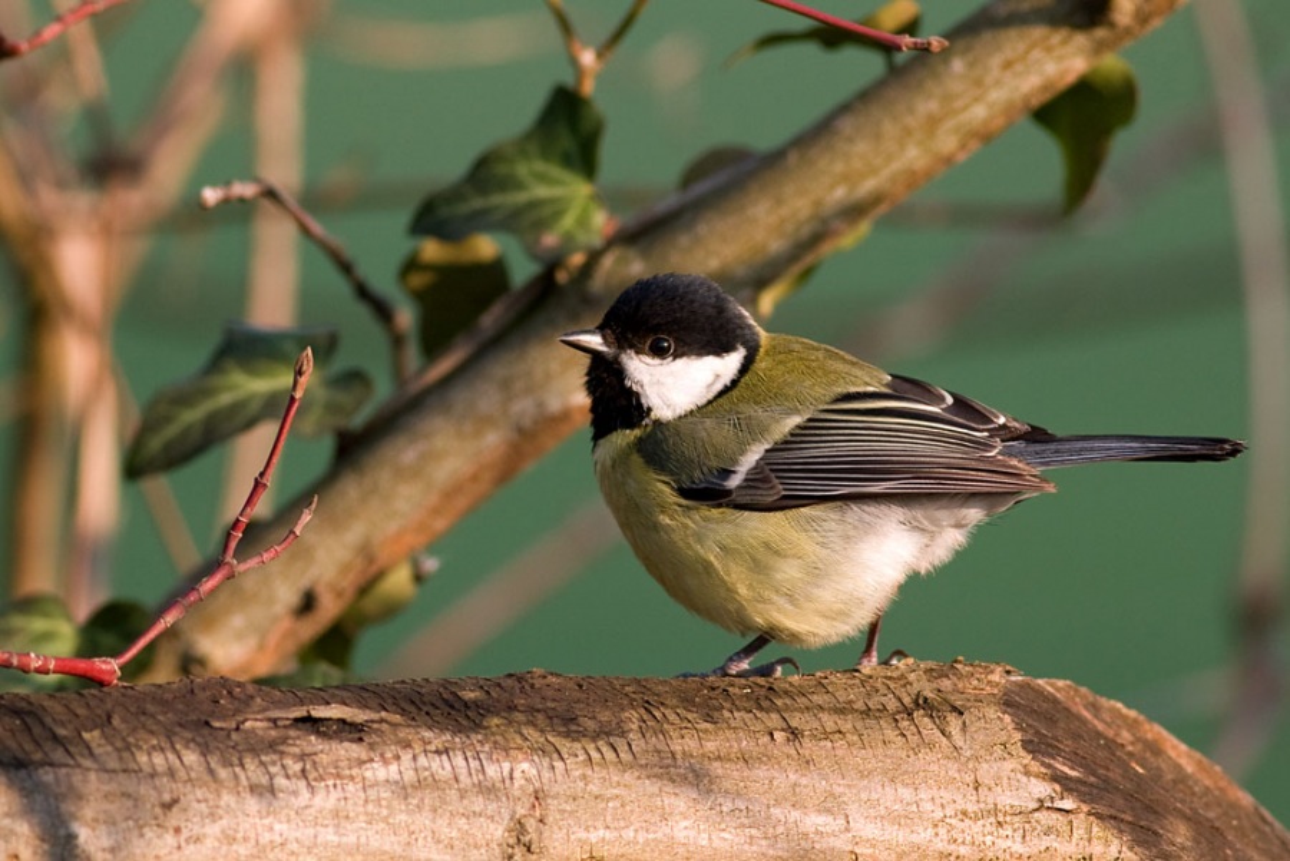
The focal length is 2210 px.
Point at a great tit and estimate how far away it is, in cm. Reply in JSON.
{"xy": [796, 469], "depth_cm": 43.0}
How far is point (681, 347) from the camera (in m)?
0.455
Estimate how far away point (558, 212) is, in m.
0.418
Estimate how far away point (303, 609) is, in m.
0.407
